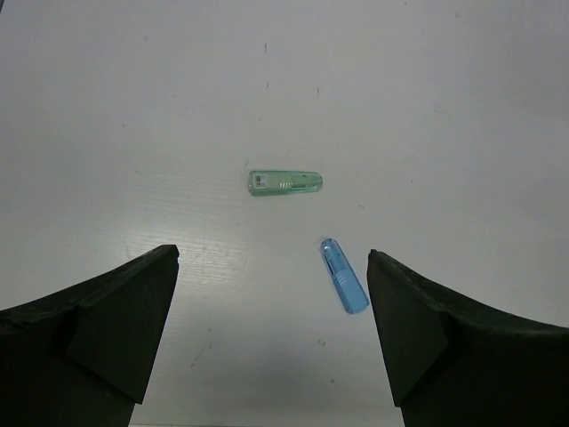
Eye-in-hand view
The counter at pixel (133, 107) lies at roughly 39 centimetres from the camera.
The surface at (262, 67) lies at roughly 43 centimetres from the camera.
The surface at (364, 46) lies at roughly 46 centimetres from the camera.
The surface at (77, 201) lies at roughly 36 centimetres from the camera.
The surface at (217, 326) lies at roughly 35 centimetres from the camera.
